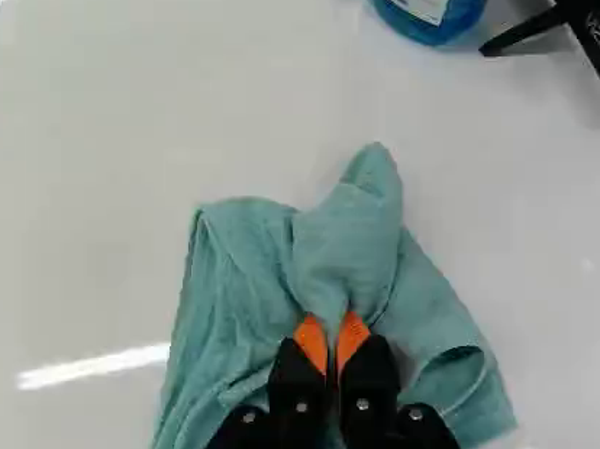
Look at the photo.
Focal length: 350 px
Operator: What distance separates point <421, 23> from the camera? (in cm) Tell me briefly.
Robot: Point <421, 23> is at a depth of 29.1 cm.
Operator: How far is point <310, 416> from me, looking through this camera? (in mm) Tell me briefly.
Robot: The estimated depth of point <310, 416> from the camera is 116 mm.
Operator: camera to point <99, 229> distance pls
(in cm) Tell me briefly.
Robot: The camera is separated from point <99, 229> by 24.4 cm.
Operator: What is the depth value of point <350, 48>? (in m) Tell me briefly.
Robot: The depth of point <350, 48> is 0.307 m.
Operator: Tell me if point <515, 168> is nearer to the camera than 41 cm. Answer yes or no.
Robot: yes
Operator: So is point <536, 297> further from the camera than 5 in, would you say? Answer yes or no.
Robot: yes
